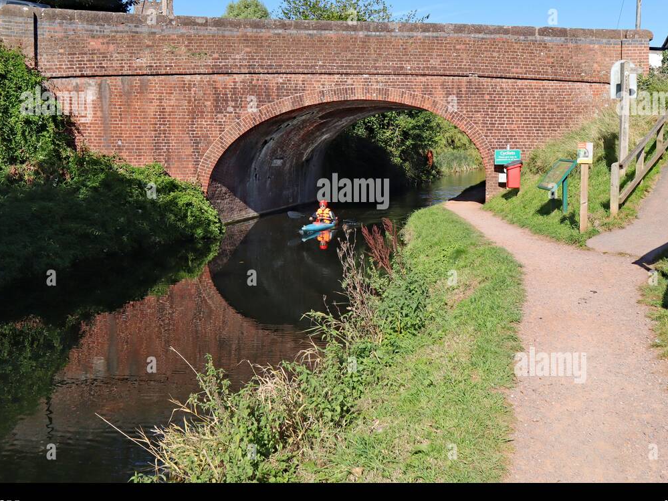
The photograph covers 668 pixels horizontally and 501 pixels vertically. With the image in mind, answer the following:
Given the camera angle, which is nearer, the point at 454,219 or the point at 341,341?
the point at 341,341

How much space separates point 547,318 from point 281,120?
41.8 ft

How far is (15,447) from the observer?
6.38m

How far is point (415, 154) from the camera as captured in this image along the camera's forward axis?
1273 inches

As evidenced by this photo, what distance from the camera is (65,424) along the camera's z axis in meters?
6.87

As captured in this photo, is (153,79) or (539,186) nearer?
(539,186)

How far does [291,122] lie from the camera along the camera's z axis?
19.5m

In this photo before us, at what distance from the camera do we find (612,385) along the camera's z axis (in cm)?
526

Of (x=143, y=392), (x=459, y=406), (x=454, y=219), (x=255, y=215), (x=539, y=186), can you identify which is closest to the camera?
(x=459, y=406)

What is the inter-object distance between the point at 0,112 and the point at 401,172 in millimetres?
19030

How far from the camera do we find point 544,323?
22.2ft

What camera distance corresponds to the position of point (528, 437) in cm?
460

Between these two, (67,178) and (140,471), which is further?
(67,178)

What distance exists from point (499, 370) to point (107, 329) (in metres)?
6.50

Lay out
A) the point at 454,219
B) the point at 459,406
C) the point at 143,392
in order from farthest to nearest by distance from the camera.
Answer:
the point at 454,219 > the point at 143,392 > the point at 459,406

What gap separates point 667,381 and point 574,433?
3.93 ft

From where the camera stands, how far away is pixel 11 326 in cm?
1017

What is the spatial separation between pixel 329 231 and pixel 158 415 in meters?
12.2

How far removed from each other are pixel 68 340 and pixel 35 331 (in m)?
0.75

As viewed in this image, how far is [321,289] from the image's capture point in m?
12.5

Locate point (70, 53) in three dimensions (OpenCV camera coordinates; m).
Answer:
(-6.55, -4.90, 16.65)

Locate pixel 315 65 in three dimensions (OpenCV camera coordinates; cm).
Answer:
(-45, -460, 1650)

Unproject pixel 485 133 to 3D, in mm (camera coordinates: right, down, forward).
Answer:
(3898, -3004, 16957)
